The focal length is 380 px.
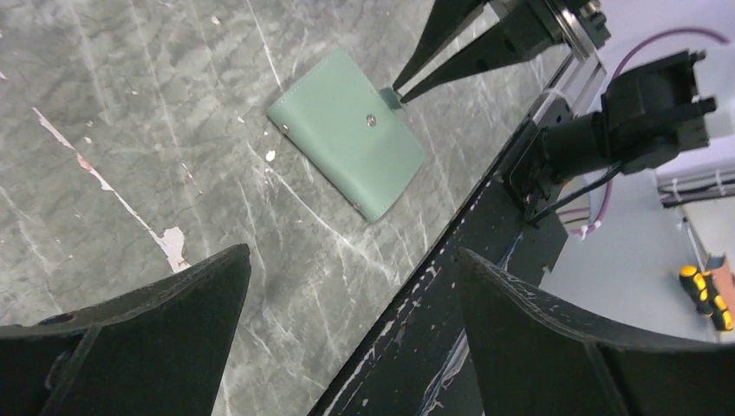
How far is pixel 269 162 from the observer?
24.3 cm

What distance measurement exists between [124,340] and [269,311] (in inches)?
6.13

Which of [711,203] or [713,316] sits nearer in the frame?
[713,316]

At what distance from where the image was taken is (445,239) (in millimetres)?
323

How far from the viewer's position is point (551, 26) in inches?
5.94

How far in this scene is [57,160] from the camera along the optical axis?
0.180 metres

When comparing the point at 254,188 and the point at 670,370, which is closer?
the point at 670,370

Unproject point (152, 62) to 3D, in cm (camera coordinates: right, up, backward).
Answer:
(-12.3, 8.5, -21.4)

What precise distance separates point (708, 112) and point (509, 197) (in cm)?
16.7

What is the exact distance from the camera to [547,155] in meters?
0.410

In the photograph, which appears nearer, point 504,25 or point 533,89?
point 504,25

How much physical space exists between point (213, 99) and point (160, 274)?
10.9 centimetres

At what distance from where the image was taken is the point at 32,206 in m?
0.171

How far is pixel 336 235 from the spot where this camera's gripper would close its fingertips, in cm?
11.2

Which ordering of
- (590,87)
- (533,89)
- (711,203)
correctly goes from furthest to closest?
(711,203), (590,87), (533,89)

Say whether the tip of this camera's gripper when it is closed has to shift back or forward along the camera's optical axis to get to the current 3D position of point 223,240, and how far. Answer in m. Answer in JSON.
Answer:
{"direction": "forward", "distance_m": 0.068}

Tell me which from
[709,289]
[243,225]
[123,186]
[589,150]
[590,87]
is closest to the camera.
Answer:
[123,186]

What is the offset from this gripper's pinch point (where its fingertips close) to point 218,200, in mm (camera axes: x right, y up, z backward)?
(-81, 23, -71)

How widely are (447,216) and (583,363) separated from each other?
0.881 feet

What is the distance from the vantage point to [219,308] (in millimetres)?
120

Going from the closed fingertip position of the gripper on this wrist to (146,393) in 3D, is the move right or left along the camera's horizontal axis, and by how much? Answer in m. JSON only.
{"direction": "left", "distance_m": 0.042}

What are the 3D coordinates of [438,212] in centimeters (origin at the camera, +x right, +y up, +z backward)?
(6.1, -0.2, -32.1)

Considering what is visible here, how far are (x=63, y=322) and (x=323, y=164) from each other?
18.9 centimetres

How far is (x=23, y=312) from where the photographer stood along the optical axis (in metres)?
0.163

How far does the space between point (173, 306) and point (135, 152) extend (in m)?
0.144

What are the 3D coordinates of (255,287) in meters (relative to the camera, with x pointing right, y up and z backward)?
(-0.066, -0.046, -0.222)

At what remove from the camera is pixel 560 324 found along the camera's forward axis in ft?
0.245
